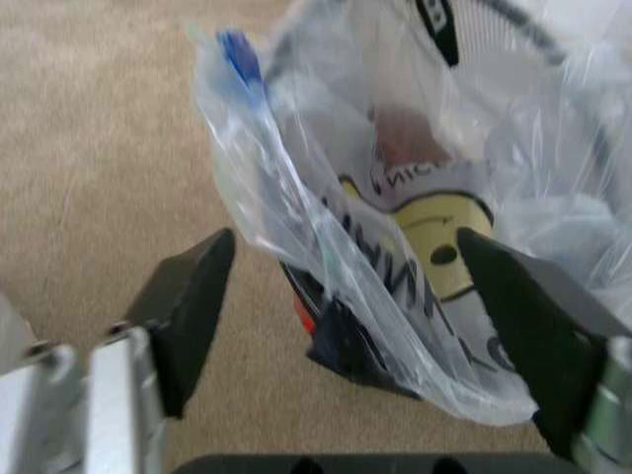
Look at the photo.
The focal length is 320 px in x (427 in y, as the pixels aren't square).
- Please compare the surface at [48, 283] and the surface at [67, 80] and say which is nearer to the camera.
= surface at [48, 283]
- Depth check: is the surface at [90, 58] in front of the surface at [146, 165] from the camera's point of view? Return a boolean.
= False
- Quick one: how much further out is the surface at [156, 52] than the surface at [120, 270]? (in centimeters)
= 29.5
- Is the surface at [411, 431] less than 88cm out from the lens? Return a boolean.
= True
